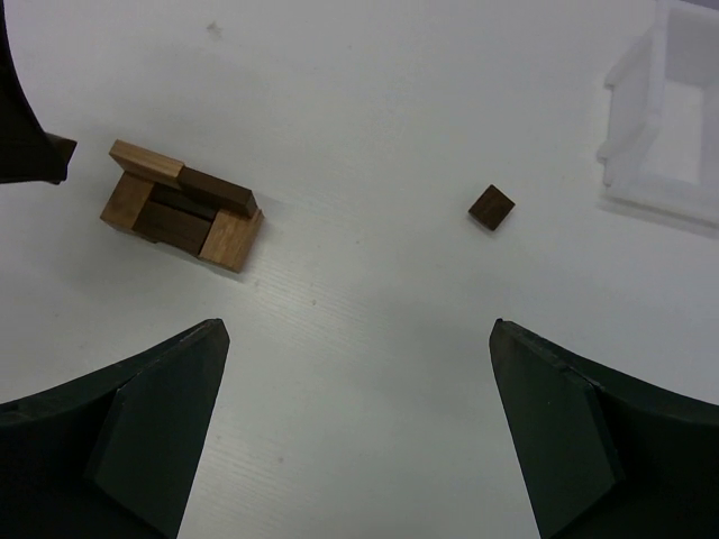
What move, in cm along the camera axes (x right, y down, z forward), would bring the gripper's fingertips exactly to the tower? (-14.7, -7.1, 22.2)
